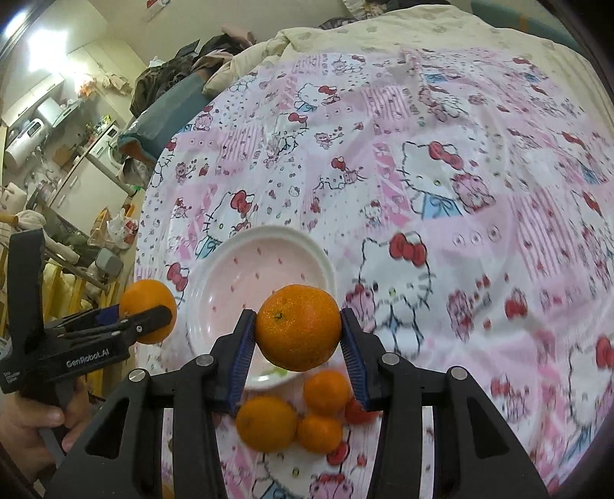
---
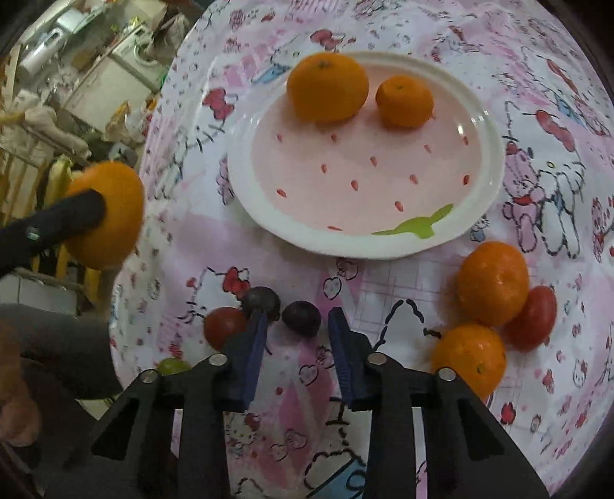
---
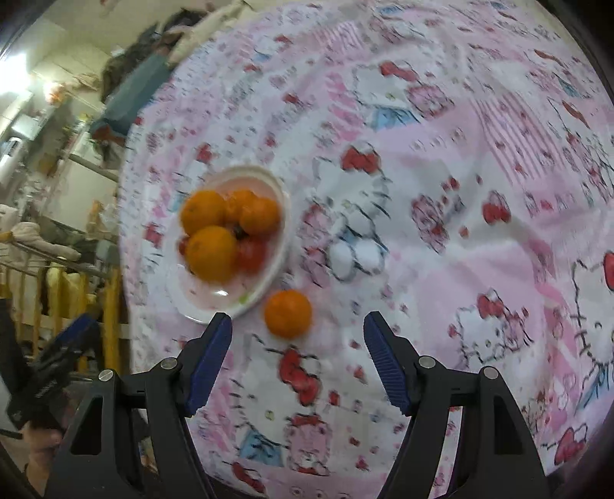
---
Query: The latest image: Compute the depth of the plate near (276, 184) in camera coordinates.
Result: That's 247 mm.
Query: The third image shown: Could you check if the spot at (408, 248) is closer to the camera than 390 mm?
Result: yes
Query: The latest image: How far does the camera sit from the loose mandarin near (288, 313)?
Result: Close to 187 mm.
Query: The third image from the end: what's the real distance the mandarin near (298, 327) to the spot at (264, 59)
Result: roughly 918 mm
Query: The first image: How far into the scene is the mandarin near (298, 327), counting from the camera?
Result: Somewhere near 98 mm.
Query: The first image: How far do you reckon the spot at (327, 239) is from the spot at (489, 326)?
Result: Looks like 209 mm.
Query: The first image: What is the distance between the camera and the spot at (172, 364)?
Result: It's about 268 mm away.
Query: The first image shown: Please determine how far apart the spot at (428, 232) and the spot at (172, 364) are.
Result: I get 358 mm.
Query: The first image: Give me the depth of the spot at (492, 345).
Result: Somewhere near 154 mm.
